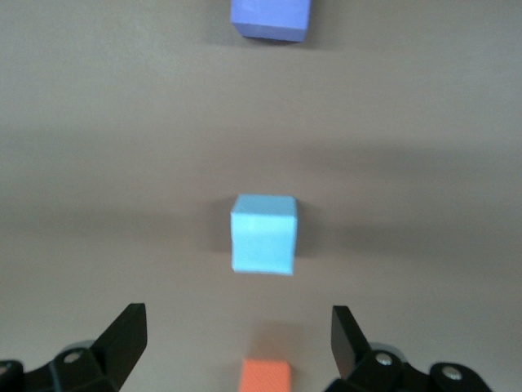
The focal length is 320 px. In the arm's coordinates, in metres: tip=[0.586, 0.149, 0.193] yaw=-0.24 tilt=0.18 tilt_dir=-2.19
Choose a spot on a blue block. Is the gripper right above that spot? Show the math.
Blue block: pixel (263, 224)
Spot straight below the gripper: (259, 218)
Gap right in the image ≈ 0.004 m
Gap up in the image ≈ -0.006 m
Image right, in the arm's axes = (cos(yaw), sin(yaw)) = (cos(-0.24), sin(-0.24)) = (0.971, -0.238)
Image up, in the arm's axes = (-sin(yaw), cos(yaw)) = (0.238, 0.971)
Move = gap right * image right + gap up * image up = 0.004 * (0.971, -0.238) + (-0.006) * (0.238, 0.971) = (0.002, -0.007) m
New position = tip + move = (0.586, 0.149) + (0.002, -0.007) = (0.588, 0.142) m
Distance to move = sqrt(0.002^2 + (-0.007)^2) = 0.007 m
Lined up (within 0.02 m)? 0.007 < 0.02, so yes
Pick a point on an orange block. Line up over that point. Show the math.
Orange block: pixel (262, 376)
Spot straight below the gripper: (259, 218)
Gap right in the image ≈ -0.003 m
Gap up in the image ≈ -0.231 m
Image right, in the arm's axes = (cos(yaw), sin(yaw)) = (cos(-0.24), sin(-0.24)) = (0.971, -0.238)
Image up, in the arm's axes = (-sin(yaw), cos(yaw)) = (0.238, 0.971)
Move = gap right * image right + gap up * image up = -0.003 * (0.971, -0.238) + (-0.231) * (0.238, 0.971) = (-0.058, -0.224) m
New position = tip + move = (0.586, 0.149) + (-0.058, -0.224) = (0.528, -0.075) m
Distance to move = sqrt((-0.058)^2 + (-0.224)^2) = 0.231 m
Lined up before moving (within 0.02 m)? 0.231 >= 0.02, so no
